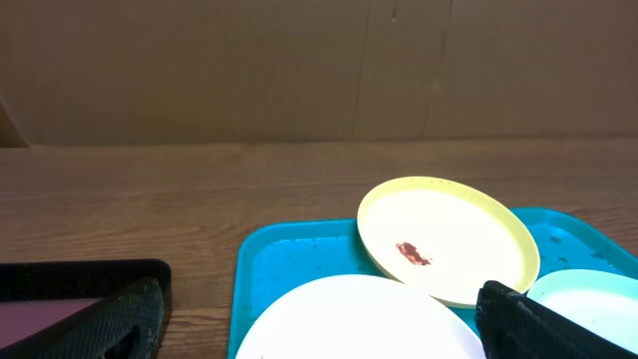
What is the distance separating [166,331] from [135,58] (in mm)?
447

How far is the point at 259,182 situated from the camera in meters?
0.48

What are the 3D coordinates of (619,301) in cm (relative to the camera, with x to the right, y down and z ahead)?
(27.9, 11.3, 29.9)

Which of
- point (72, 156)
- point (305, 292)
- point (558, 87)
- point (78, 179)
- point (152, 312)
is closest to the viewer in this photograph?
point (152, 312)

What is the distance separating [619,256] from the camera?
0.35 meters

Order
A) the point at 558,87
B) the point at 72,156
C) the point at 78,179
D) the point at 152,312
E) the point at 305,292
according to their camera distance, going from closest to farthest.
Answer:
the point at 152,312, the point at 305,292, the point at 78,179, the point at 72,156, the point at 558,87

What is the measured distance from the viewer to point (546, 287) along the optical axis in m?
0.30

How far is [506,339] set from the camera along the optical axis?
8.1 cm

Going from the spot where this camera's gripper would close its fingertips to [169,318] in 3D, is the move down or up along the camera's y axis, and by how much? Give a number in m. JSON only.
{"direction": "down", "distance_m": 0.086}

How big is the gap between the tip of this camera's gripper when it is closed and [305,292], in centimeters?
19.4

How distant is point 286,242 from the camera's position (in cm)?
36.3

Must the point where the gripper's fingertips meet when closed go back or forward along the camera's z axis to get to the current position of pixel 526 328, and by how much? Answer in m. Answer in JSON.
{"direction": "back", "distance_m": 0.022}

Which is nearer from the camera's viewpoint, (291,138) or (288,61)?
(288,61)

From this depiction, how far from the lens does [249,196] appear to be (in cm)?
45.0

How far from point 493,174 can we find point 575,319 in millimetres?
287

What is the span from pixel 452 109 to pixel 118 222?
0.58 meters

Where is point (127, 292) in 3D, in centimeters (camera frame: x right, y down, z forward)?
(-4.8, 2.8, 8.0)

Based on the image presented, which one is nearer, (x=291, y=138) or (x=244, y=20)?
(x=244, y=20)

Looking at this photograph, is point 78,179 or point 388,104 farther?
point 388,104

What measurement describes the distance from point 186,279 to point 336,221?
0.17 metres

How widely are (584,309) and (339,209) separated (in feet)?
0.87

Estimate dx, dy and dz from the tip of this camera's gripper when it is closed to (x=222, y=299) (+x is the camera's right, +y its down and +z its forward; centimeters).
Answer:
(-8.8, 7.6, 20.2)

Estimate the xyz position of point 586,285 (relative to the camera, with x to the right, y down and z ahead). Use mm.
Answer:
(256, 101, 308)

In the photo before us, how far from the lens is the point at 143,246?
1.169 ft

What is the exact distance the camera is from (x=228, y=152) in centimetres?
57.3

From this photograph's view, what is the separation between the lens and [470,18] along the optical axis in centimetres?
53.8

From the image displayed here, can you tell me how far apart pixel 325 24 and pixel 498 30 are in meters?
0.30
